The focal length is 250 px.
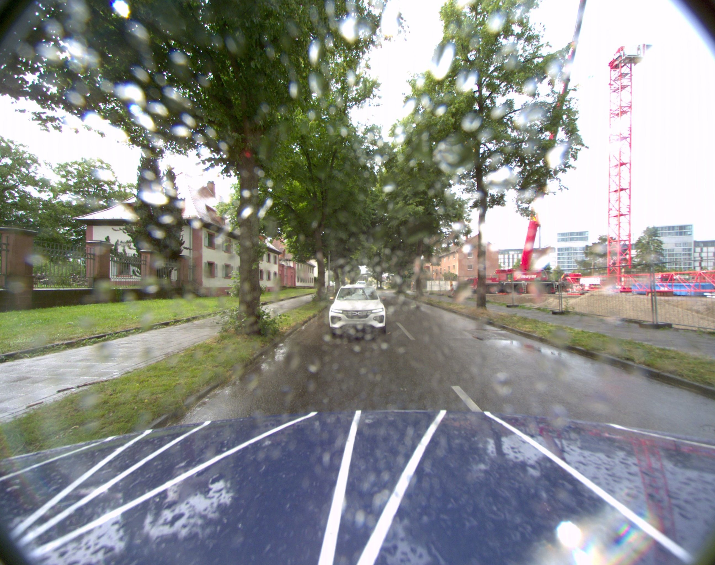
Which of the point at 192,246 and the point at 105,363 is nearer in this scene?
the point at 105,363

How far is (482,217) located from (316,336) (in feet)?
29.9

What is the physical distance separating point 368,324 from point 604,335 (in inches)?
271

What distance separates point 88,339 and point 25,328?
2875 millimetres

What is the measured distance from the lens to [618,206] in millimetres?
44099

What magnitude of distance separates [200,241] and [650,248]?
11319cm

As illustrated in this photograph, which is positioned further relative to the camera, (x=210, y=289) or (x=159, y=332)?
(x=210, y=289)

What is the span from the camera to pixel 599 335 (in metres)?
7.08

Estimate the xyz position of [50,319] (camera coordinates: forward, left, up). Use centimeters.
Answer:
(872, 1071, -120)

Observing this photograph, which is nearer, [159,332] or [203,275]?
[159,332]

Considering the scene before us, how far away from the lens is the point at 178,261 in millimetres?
21263

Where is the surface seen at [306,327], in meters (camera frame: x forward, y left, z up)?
(9.55, 2.01, -1.60)

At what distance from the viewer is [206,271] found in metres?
24.5

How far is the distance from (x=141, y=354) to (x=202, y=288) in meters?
20.9

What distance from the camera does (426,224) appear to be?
2548 cm

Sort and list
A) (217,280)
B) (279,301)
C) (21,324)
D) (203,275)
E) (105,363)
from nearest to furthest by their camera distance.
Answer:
(105,363) → (21,324) → (279,301) → (203,275) → (217,280)

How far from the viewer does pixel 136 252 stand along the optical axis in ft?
63.8

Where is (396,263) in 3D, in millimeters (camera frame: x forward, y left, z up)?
(34738, -5166, 3067)

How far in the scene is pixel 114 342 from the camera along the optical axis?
6320 mm

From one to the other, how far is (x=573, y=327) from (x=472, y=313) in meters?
3.70

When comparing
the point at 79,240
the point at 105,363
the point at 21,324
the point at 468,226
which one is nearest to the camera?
the point at 105,363

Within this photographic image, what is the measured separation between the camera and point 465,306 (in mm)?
16465

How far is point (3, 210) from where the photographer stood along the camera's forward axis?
22668 millimetres
